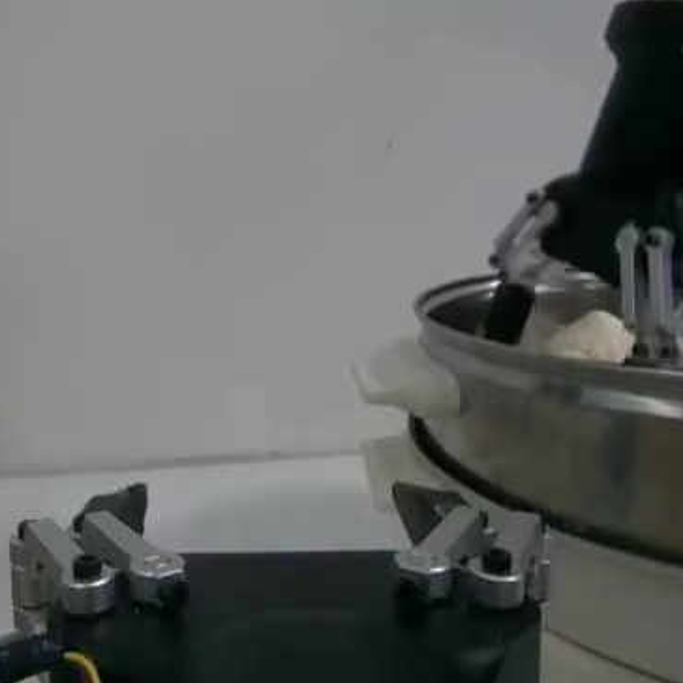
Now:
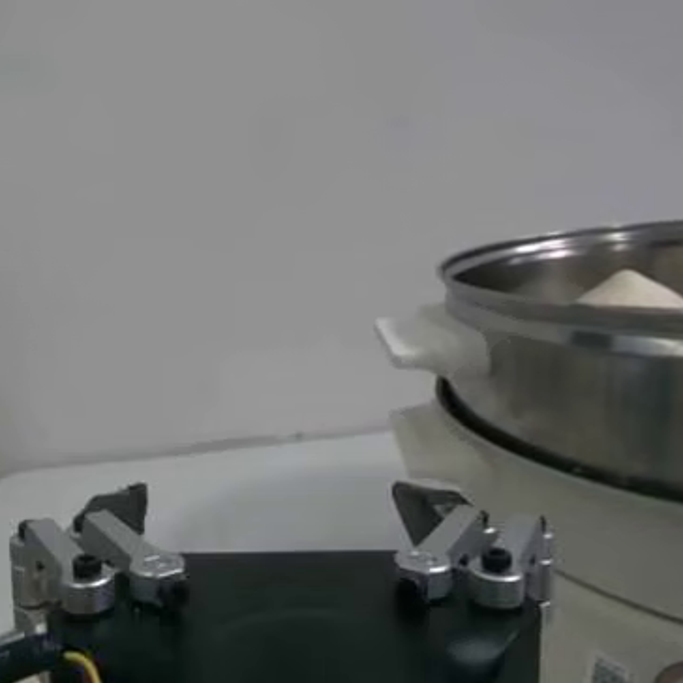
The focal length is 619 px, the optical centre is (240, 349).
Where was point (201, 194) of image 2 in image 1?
[188, 209]
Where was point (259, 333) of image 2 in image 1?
[240, 349]
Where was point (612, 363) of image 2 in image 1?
[578, 414]
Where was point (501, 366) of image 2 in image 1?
[471, 408]
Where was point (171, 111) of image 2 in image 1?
[161, 126]
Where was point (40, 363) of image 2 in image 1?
[19, 370]
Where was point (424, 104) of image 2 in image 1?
[412, 131]
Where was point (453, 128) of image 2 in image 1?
[439, 156]
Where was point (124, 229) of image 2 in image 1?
[109, 241]
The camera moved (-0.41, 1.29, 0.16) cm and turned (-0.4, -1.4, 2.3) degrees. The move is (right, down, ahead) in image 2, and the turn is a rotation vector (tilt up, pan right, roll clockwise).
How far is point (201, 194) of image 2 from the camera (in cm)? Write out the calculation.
Match in image 1: (188, 209)
Lens distortion: small
Corrected for the turn = (188, 209) rotated by (0.4, 1.4, -2.3) degrees = (197, 207)
Disparity in y = 207 - 194 = 13 px
Pixels from centre = 207 - 349 = -142 px
Depth = (focal length * move down - pixels from centre * move ahead) / disparity = (619 * 1.29 - (-142) * 0.16) / 13 = (798.51 - (-22.72)) / 13 = 821.23 / 13 = 63.2 cm
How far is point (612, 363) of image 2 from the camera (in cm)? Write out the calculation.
Match in image 1: (578, 414)
Lens distortion: small
Corrected for the turn = (578, 414) rotated by (0.4, 1.4, -2.3) degrees = (600, 396)
Disparity in y = 396 - 363 = 33 px
Pixels from centre = 396 - 349 = 47 px
Depth = (focal length * move down - pixels from centre * move ahead) / disparity = (619 * 1.29 - 47 * 0.16) / 33 = (798.51 - 7.52) / 33 = 790.99 / 33 = 24.0 cm
